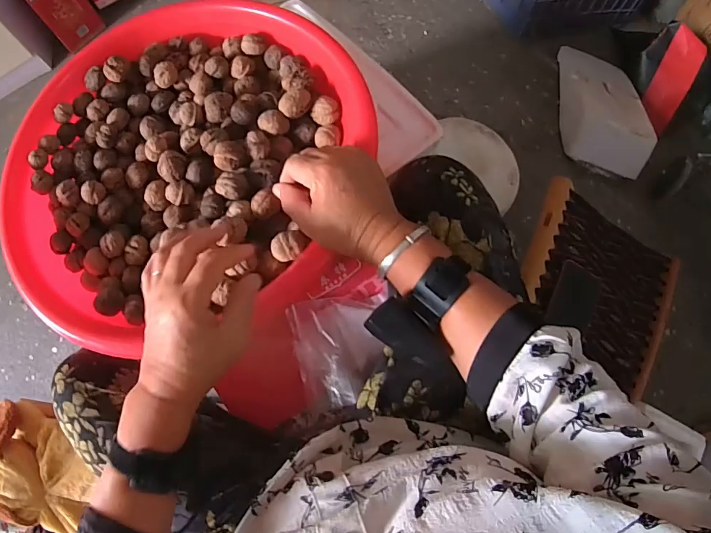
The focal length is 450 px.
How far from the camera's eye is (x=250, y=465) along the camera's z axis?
1.435 ft

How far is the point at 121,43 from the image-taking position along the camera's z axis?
0.530m

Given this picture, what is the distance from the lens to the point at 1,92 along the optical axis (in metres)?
1.009

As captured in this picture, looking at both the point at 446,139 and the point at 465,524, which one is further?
the point at 446,139

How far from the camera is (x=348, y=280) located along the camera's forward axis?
567 millimetres

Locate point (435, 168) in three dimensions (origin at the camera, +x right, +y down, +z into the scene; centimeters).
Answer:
(8.8, -10.6, 47.0)

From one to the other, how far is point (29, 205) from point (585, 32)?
4.638 feet

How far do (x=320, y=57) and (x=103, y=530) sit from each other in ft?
1.815

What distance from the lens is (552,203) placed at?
0.627 meters

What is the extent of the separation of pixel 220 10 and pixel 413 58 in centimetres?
64.3

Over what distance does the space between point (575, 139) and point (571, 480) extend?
2.860ft

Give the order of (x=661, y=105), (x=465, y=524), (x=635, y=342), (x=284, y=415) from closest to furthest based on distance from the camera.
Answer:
(x=465, y=524) → (x=284, y=415) → (x=635, y=342) → (x=661, y=105)

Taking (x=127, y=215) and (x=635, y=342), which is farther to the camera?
(x=635, y=342)

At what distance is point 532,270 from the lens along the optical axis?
0.612m

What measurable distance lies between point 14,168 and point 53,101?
0.114 meters

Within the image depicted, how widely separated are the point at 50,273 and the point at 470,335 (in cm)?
47.5

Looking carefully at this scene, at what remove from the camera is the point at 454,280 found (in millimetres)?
367

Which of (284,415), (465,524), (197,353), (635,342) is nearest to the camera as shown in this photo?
(465,524)

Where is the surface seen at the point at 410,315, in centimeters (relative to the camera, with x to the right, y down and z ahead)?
(4.7, 4.1, 38.0)

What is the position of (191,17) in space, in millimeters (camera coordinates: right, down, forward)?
(-224, -370, 547)

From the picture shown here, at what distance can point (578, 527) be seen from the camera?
201 mm

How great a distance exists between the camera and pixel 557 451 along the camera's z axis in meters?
0.281

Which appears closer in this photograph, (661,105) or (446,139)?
(446,139)
